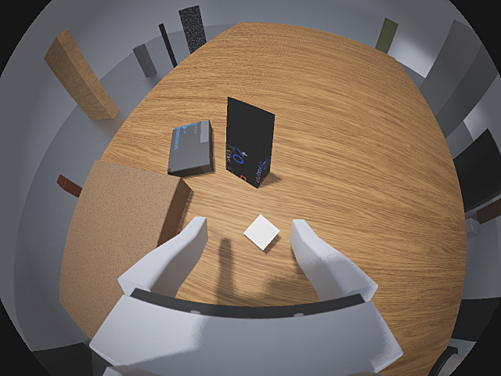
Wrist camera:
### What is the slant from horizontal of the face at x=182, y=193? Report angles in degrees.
90°.

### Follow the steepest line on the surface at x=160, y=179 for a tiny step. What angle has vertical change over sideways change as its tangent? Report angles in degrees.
0°.

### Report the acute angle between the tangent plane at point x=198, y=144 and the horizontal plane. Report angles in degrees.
0°.

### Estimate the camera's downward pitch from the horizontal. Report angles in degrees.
66°.

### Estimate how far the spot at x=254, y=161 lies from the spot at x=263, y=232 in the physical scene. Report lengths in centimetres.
6.7 centimeters.

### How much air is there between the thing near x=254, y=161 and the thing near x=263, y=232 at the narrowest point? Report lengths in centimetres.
3.5 centimeters.

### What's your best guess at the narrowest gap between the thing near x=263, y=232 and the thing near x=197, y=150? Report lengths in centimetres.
8.0 centimeters.

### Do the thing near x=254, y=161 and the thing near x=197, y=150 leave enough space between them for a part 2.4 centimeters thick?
No.

